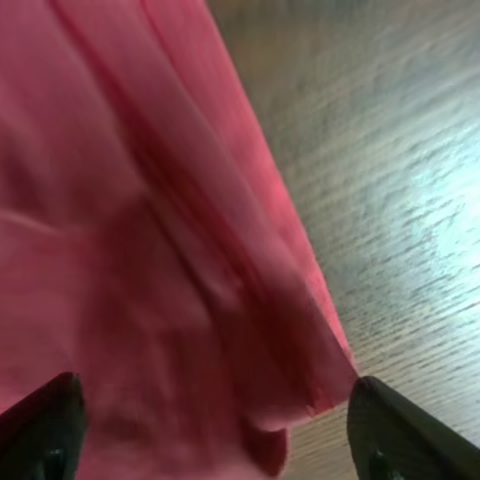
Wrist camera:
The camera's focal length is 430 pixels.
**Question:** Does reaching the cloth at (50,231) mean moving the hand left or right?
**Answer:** Left, I think.

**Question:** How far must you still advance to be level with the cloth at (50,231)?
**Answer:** 0.015 meters forward.

